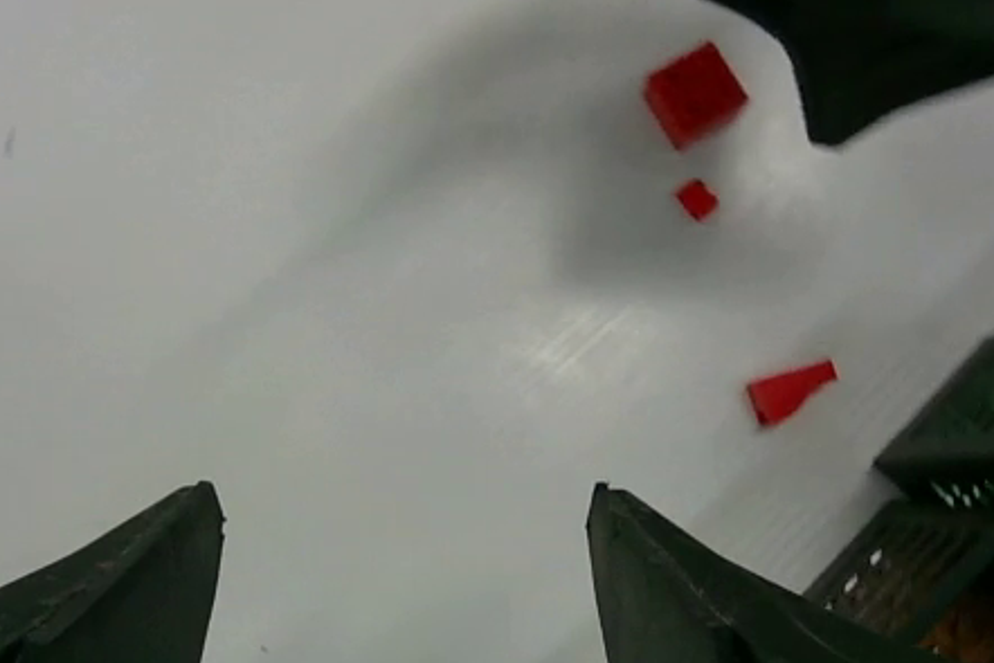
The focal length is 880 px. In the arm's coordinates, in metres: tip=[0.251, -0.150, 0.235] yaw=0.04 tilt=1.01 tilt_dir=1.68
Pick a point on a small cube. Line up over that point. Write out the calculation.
Small cube: pixel (693, 95)
Going straight down, the gripper lands at: (481, 512)
Gap right in the picture ≈ 0.093 m
Gap up in the picture ≈ 0.171 m
Picture right, in the arm's axes = (cos(yaw), sin(yaw)) = (cos(0.04), sin(0.04)) = (0.999, 0.040)
Picture up, in the arm's axes = (-sin(yaw), cos(yaw)) = (-0.040, 0.999)
Move = gap right * picture right + gap up * picture up = 0.093 * (0.999, 0.040) + 0.171 * (-0.040, 0.999) = (0.086, 0.175) m
Target = tip + move = (0.251, -0.150) + (0.086, 0.175) = (0.337, 0.025) m
Length of the move = sqrt(0.086^2 + 0.175^2) = 0.195 m
Lined up to begin with (within 0.02 m)? 0.195 >= 0.02, so no
